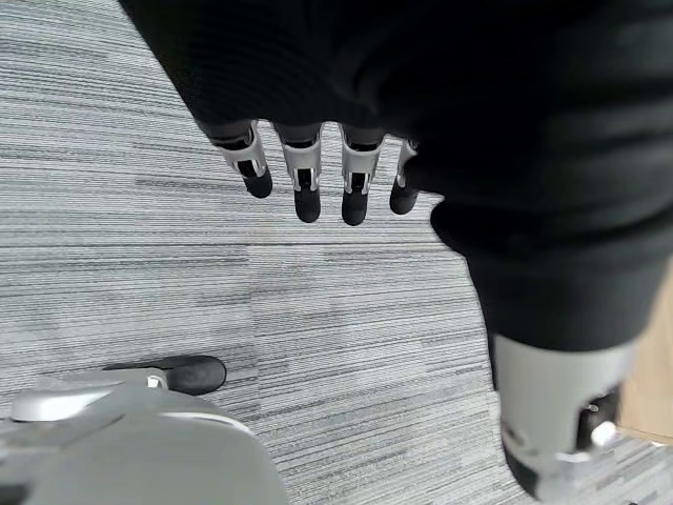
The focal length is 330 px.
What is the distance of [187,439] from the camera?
0.196m

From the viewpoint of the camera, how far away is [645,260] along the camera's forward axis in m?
0.061

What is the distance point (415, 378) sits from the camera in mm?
663

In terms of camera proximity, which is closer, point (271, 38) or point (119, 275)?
point (271, 38)

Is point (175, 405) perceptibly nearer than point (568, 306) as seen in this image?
No

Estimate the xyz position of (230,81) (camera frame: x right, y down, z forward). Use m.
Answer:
(-0.026, -0.045, 0.076)

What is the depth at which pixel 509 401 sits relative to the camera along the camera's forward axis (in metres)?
0.100

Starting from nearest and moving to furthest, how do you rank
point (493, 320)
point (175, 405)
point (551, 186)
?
point (551, 186)
point (493, 320)
point (175, 405)

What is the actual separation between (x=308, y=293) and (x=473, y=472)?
1.698 ft

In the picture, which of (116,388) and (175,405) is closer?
(175,405)

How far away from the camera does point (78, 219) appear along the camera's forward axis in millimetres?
491

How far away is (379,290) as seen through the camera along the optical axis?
65.5 centimetres

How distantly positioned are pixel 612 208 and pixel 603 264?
0.011 m

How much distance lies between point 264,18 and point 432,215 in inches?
2.18

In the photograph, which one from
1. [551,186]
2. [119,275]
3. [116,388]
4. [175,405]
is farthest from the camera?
[119,275]

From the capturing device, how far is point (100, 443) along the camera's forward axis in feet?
0.571

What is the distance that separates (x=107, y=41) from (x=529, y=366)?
749mm

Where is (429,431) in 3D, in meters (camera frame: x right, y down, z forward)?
(0.173, 0.318, 0.660)

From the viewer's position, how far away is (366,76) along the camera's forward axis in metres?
0.062

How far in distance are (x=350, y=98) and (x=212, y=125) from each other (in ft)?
0.151

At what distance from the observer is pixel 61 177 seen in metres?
0.490

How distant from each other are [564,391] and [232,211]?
0.566m

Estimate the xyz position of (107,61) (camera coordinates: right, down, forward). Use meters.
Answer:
(-0.385, -0.347, 0.533)
